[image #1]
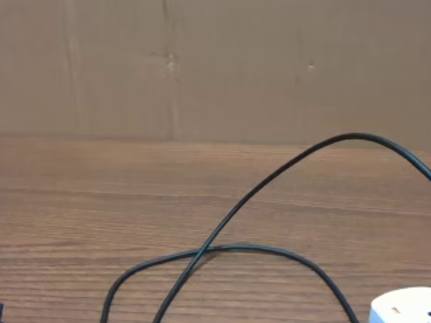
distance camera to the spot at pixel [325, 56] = 56.9 centimeters
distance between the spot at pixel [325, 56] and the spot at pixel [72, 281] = 40.1 centimeters
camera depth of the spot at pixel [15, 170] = 58.2 centimeters
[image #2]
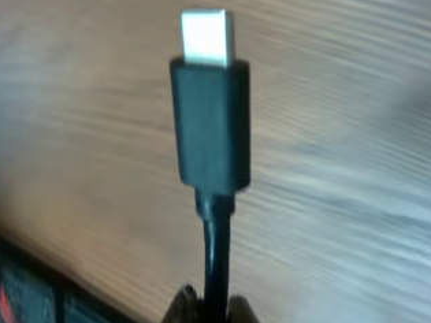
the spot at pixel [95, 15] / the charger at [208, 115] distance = 21.6 centimeters
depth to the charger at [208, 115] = 7.9 centimeters
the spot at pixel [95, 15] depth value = 26.7 centimeters
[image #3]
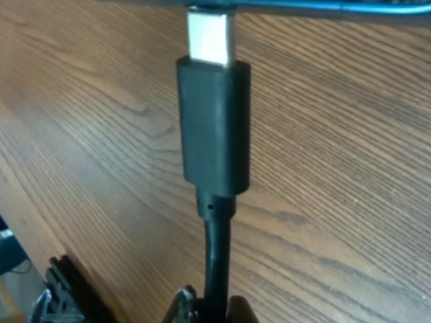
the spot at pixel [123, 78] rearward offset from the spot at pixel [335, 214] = 14.6 centimeters
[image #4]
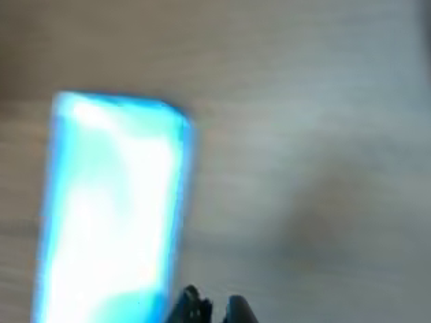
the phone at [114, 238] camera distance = 24.4 centimeters
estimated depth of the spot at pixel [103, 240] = 24.6 centimeters
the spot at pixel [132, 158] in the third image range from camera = 41.4 centimeters
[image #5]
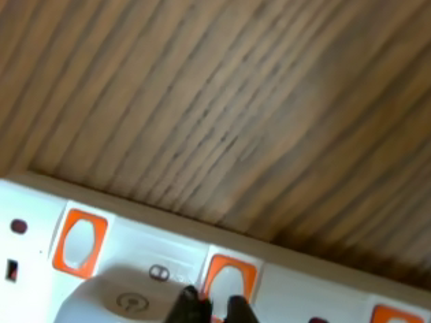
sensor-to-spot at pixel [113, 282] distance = 13.8 centimeters
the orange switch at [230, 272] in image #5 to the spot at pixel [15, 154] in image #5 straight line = 10.2 centimeters
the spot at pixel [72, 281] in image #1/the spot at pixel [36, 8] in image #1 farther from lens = the spot at pixel [36, 8] in image #1
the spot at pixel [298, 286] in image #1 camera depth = 37.0 centimeters
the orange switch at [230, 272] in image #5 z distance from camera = 14.6 centimeters
